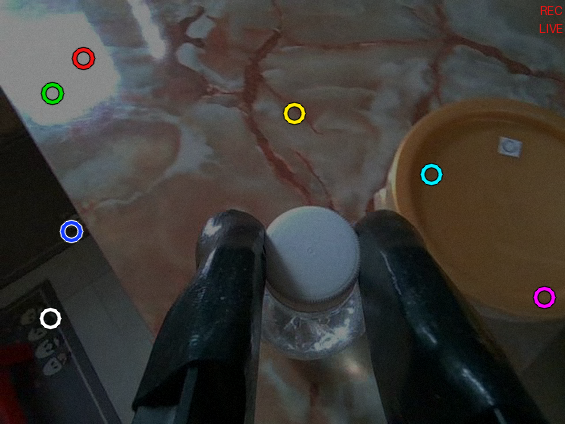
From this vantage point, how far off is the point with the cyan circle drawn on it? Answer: 18.9 centimetres
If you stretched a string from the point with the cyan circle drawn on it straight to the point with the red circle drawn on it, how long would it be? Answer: 28.9 centimetres
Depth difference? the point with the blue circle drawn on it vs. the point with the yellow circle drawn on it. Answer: 74.8 centimetres
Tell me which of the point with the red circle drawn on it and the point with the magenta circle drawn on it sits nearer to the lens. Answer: the point with the magenta circle drawn on it
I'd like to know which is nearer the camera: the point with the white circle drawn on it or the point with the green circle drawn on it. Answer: the point with the green circle drawn on it
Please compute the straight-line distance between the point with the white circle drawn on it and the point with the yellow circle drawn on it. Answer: 96.4 centimetres
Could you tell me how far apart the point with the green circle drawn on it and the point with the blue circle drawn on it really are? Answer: 85.7 centimetres
